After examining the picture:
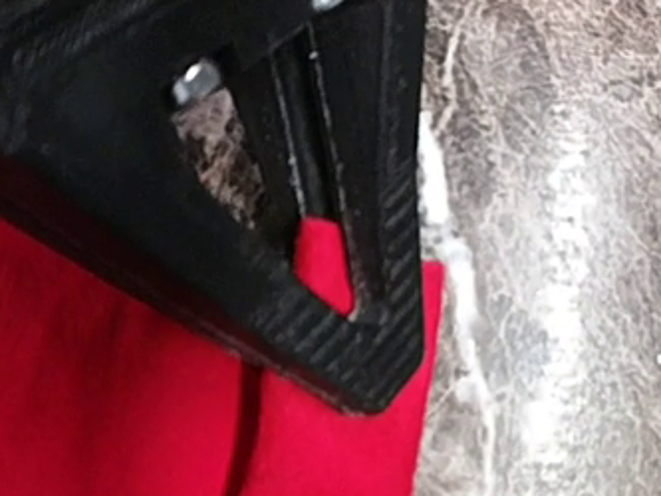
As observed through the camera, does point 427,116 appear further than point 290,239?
Yes

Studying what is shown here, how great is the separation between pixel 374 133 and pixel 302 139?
0.015 m

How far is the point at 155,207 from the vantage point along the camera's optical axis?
6.3cm

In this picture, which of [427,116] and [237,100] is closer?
[237,100]

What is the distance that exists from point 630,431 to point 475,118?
69 mm

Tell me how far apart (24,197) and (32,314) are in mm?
67

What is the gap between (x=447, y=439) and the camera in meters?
0.119

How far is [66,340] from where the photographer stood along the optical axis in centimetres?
11.8

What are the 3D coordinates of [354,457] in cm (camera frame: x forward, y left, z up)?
(10.1, -0.4, -3.2)

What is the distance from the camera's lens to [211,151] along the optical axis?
0.440ft

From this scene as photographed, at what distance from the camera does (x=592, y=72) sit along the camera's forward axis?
0.139m

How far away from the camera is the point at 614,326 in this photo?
0.409 feet

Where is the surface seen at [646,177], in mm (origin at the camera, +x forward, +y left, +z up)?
(133, -66, 15)

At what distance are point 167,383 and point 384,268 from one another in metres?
0.044

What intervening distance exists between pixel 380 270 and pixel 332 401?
21 millimetres

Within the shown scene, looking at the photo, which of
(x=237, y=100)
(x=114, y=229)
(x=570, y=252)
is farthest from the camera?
(x=570, y=252)

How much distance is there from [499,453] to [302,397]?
0.042 m

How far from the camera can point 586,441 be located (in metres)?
0.119

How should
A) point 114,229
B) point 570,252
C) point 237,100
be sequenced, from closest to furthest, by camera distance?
point 114,229 < point 237,100 < point 570,252

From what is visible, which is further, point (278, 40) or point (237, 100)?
point (237, 100)

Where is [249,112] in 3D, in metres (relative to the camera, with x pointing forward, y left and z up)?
(0.107, 0.013, 0.022)

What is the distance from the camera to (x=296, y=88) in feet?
0.327

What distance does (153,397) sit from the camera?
0.114 meters
